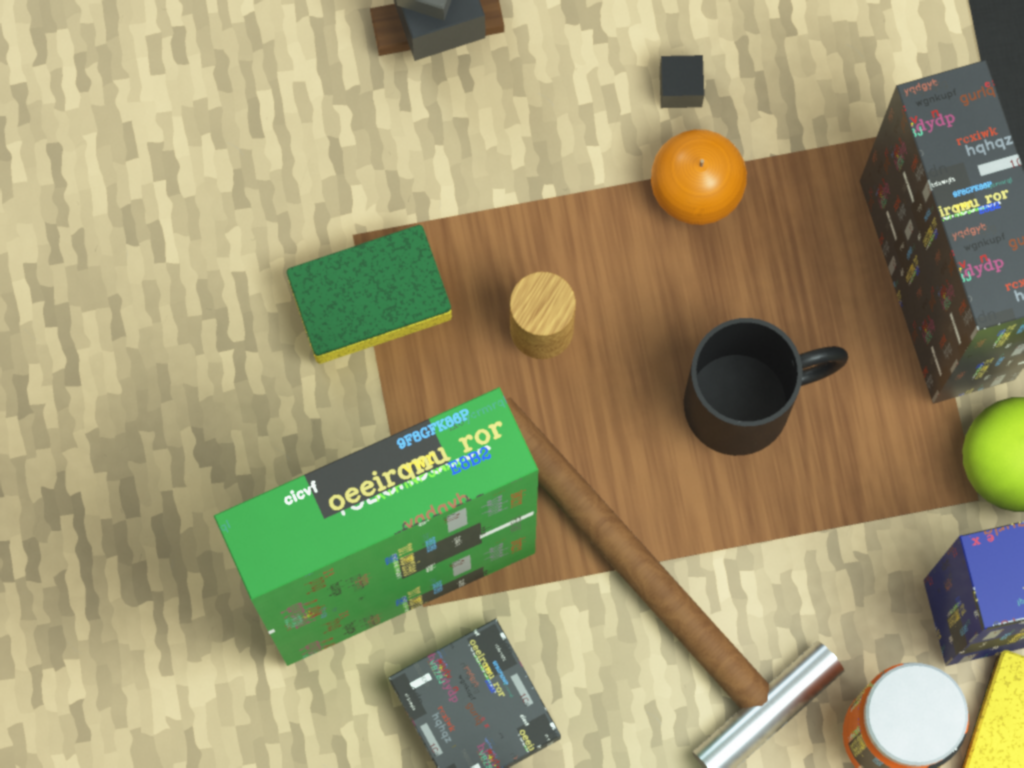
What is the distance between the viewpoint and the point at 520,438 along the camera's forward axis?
74.28 inches

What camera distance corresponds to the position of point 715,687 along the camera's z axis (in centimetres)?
216.6

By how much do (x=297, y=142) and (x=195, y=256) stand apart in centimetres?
10.5

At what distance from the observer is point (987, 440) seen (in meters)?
2.136

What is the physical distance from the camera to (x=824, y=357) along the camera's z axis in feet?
6.960

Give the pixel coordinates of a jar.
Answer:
(906, 719)

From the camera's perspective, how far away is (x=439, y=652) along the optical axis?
214.4 centimetres

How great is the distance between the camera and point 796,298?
221.9 cm

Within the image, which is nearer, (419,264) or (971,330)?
(971,330)

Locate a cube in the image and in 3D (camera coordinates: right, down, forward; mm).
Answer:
(681, 81), at (114, -204, 2222)

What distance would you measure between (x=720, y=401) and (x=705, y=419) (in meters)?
0.073

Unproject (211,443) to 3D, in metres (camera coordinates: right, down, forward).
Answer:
(-0.200, 0.040, 2.200)

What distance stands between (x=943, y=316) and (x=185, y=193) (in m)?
0.525

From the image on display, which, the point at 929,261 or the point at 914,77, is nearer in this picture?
the point at 929,261

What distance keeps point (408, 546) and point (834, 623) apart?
369 mm

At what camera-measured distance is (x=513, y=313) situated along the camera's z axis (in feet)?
7.029

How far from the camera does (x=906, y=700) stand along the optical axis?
203.8 cm

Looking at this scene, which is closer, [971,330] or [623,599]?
[971,330]

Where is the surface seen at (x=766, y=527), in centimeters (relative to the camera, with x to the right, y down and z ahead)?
(16.9, 9.5, 218.7)
